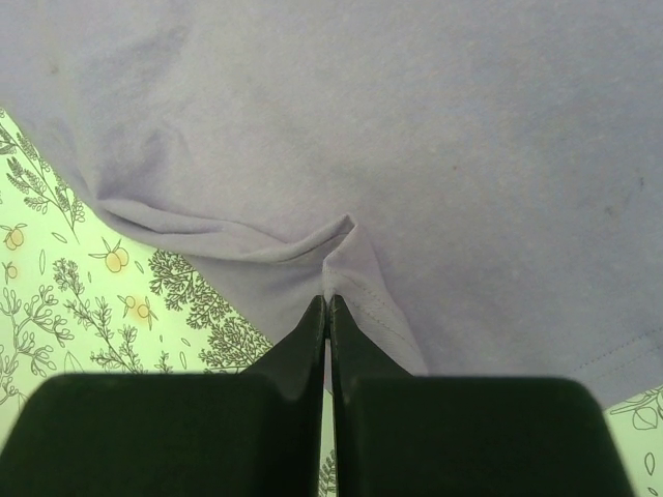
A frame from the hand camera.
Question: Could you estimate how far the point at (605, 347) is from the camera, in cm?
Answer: 16 cm

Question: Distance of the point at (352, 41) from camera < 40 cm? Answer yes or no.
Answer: yes

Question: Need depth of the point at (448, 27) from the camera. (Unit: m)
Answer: 0.16 m

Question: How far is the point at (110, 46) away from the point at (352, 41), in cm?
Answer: 12 cm

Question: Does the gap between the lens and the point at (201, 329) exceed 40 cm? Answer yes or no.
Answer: no

